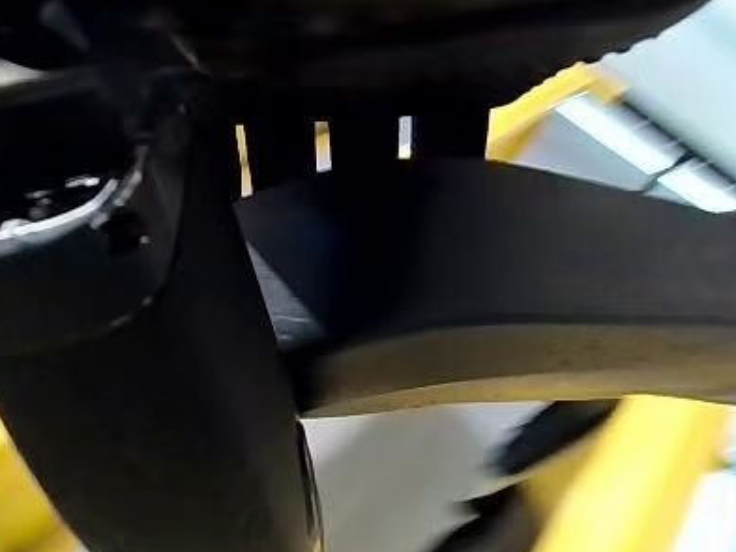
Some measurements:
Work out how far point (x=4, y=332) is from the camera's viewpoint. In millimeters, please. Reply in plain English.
In this image, the depth of point (x=4, y=332) is roughly 59 mm.
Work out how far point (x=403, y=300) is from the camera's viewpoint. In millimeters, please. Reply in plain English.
In this image, the depth of point (x=403, y=300) is roughly 98 mm.
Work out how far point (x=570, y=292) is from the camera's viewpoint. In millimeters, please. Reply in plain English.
In this image, the depth of point (x=570, y=292) is roughly 107 mm.
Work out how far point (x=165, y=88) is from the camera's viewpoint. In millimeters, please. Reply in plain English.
In this image, the depth of point (x=165, y=88) is roughly 63 mm.
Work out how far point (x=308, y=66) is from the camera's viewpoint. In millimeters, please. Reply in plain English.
In this image, the depth of point (x=308, y=66) is roughly 65 mm.
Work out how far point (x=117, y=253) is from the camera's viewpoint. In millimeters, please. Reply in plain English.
In this image, the depth of point (x=117, y=253) is roughly 58 mm.
